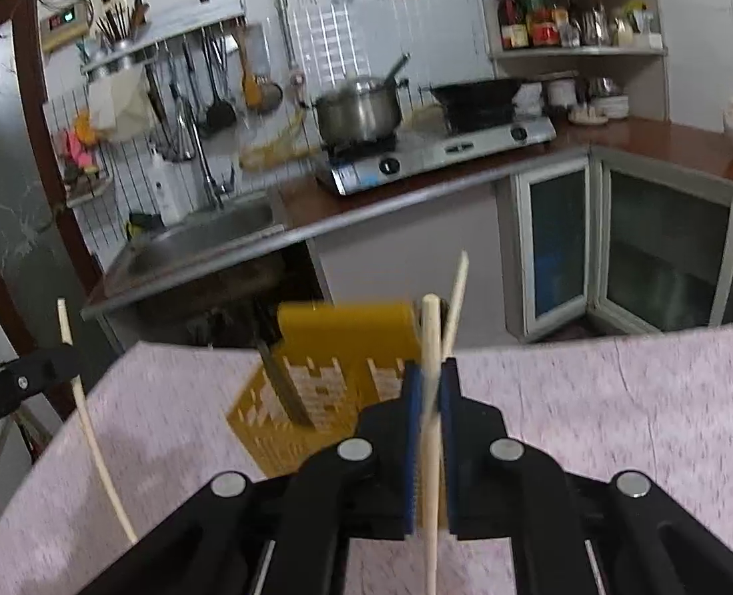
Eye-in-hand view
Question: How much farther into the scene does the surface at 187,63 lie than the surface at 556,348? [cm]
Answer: 66.1

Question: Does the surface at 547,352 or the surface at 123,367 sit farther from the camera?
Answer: surface at 123,367

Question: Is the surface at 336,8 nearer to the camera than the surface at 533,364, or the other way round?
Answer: surface at 533,364

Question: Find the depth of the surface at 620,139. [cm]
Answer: 109.8

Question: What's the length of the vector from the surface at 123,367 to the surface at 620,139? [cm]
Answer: 148.4

